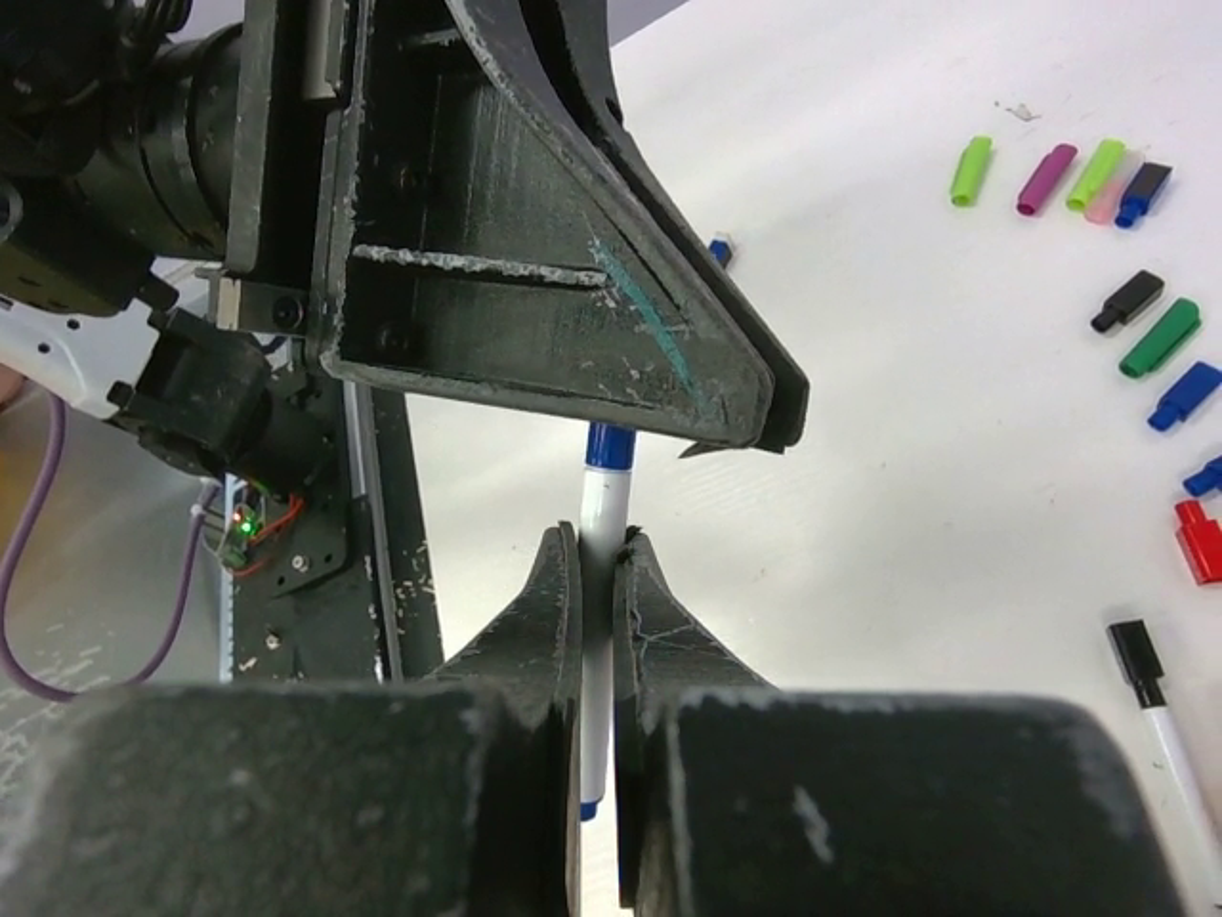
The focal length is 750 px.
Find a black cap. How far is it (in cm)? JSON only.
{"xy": [1131, 639], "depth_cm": 29.8}
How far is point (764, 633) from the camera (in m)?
0.367
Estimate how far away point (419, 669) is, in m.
0.445
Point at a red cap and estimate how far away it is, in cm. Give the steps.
Pixel: (1198, 535)
Opposite edges: (1197, 500), (1203, 584)
Size in pixels = √((1203 - 1197)² + (584 - 500)²) = 84 px
Physical size ≈ 3.5 cm
Depth = focal length · physical size / size in pixels = 750 · 3.5 / 84 = 31.2 cm
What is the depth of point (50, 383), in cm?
38.3
